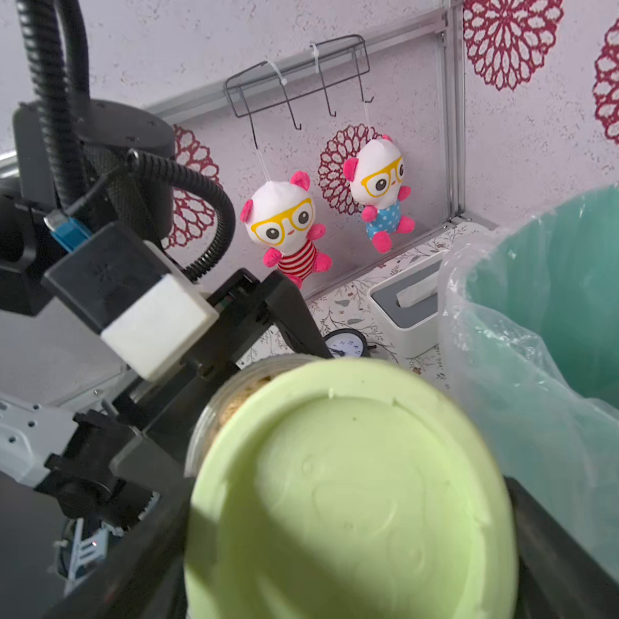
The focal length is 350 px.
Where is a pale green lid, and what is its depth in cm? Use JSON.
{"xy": [346, 499], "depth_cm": 7.9}
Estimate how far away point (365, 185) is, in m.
0.66
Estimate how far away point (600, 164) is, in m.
0.54
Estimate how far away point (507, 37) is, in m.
0.58
